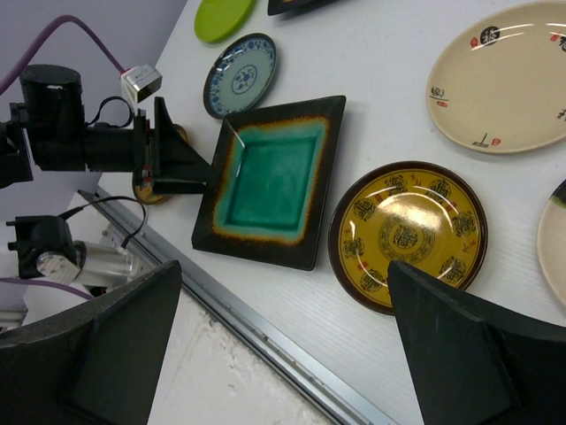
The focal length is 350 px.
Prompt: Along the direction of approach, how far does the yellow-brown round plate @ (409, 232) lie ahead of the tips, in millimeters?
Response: 130 millimeters

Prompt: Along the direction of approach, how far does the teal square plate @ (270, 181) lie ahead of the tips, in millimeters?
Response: 251 millimeters

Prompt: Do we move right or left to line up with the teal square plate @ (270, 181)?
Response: Left

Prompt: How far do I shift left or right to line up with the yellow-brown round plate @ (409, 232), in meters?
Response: Right 0.121 meters

